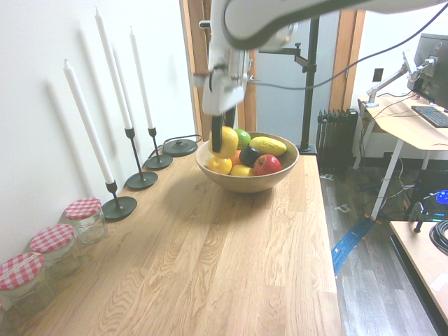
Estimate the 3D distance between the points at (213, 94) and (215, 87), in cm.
1.6
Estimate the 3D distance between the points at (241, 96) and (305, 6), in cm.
30.9
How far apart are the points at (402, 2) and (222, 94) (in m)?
0.32
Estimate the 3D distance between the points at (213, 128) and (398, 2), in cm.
38.5
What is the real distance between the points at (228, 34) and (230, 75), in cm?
12.9
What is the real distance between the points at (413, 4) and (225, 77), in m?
0.32
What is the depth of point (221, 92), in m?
0.55
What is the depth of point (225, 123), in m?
0.70
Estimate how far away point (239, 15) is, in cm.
42.9
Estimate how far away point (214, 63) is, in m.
0.57
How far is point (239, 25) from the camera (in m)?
0.44
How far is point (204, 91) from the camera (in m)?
0.55
